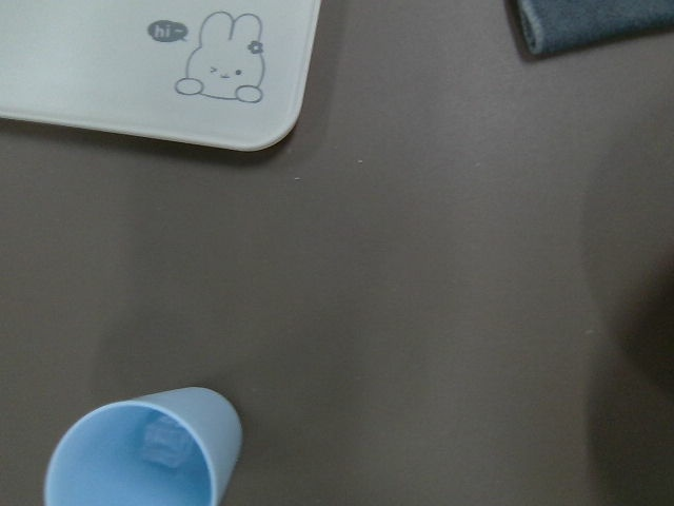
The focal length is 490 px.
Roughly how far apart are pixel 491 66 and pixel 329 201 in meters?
0.139

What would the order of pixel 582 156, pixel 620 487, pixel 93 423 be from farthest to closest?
1. pixel 582 156
2. pixel 620 487
3. pixel 93 423

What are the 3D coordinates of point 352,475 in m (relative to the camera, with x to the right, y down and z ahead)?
(0.008, 0.132, 0.286)

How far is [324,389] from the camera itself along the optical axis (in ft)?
0.967

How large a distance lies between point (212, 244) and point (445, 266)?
149 millimetres

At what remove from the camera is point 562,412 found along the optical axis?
0.937ft

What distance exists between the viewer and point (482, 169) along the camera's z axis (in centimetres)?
31.0

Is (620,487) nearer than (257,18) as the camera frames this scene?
Yes

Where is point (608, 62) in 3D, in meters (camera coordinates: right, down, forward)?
(0.175, -0.123, 0.315)

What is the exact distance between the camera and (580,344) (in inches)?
11.45

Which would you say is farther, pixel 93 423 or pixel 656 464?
pixel 656 464

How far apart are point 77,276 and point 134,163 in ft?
0.268

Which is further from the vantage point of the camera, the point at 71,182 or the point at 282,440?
the point at 71,182

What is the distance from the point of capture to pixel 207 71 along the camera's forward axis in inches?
12.91

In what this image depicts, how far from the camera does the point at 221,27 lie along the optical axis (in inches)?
13.08

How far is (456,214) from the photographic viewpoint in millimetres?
306

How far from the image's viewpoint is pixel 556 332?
0.293 meters

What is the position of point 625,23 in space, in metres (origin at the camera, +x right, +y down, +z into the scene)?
(0.182, -0.144, 0.307)

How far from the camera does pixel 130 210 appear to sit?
318 millimetres

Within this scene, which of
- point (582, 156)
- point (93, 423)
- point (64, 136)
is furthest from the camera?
point (64, 136)

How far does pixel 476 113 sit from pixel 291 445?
23.8 centimetres

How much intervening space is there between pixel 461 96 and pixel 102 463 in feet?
0.979

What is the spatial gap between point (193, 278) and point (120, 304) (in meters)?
0.049
